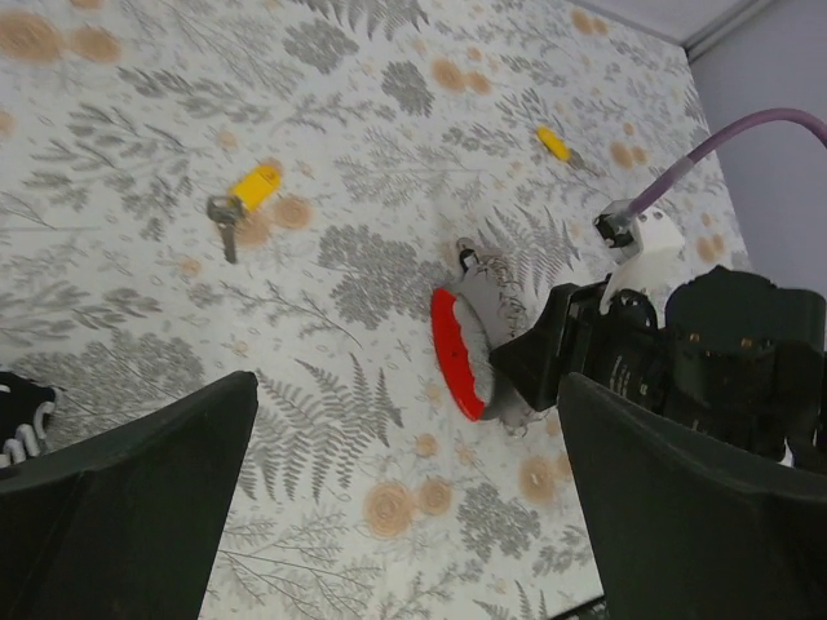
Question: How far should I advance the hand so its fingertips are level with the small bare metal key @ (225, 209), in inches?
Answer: Still 8 in.

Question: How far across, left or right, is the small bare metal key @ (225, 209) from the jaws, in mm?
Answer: Approximately 135 mm to the left.

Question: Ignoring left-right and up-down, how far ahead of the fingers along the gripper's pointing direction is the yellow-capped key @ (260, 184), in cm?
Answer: Still 24 cm.

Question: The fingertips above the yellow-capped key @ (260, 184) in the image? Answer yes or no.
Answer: No.

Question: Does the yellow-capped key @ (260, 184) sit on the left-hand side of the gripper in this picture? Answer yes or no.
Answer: yes

